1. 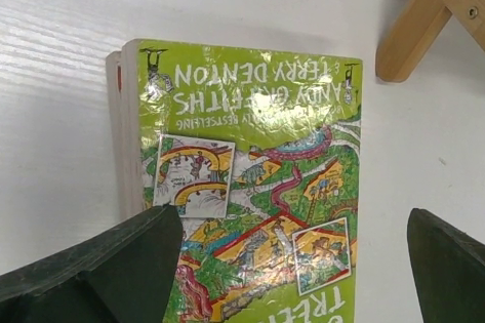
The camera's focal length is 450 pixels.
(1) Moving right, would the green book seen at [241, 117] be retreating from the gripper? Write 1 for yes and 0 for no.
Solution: 0
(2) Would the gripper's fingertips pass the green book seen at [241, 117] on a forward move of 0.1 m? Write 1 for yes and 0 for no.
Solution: 1
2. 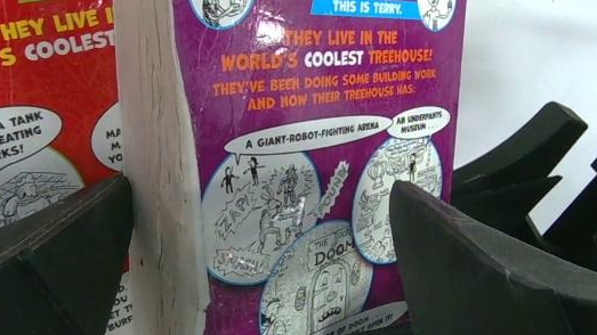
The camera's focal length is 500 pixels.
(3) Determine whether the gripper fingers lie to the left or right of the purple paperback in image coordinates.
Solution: Left
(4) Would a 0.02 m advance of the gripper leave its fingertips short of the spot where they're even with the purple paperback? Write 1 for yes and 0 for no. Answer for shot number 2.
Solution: 1
